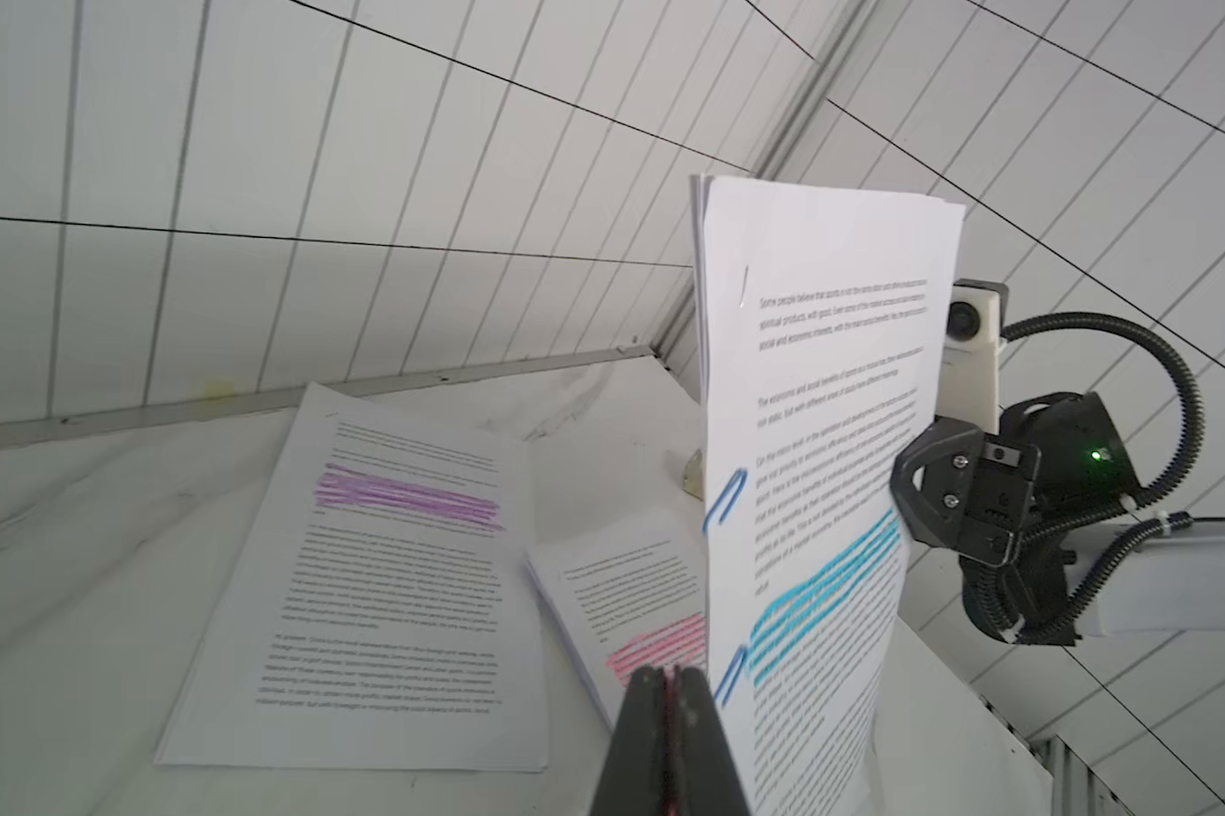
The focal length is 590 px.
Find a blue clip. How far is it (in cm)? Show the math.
Location: (737, 481)
Edges: (705, 535), (744, 470)
Size in pixels = sqrt((744 - 705)**2 + (535 - 470)**2) = 76 px
Physical size ~ 2.1 cm
Depth = focal length * physical size / size in pixels = 590 * 2.1 / 76 = 16.3 cm
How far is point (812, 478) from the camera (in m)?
0.205
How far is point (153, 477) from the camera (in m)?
0.400
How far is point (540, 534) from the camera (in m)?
0.543
